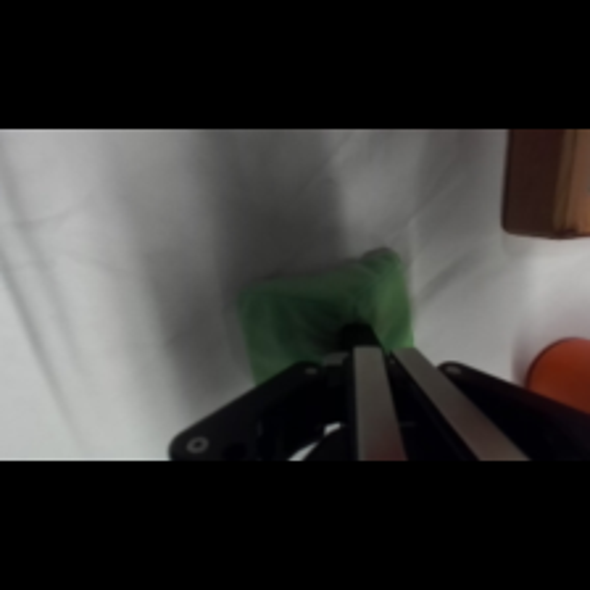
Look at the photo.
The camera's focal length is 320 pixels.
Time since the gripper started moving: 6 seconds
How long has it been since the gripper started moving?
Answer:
It has been 6 seconds since the gripper started moving.
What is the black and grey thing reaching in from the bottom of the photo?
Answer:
A robot gripper
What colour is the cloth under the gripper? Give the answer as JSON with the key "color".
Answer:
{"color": "green"}
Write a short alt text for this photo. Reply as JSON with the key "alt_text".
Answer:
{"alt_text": "A robot gripper over a piece of cloth on a white surface, with other objects at the right edge"}
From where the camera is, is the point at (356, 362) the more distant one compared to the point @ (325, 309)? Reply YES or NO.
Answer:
NO.
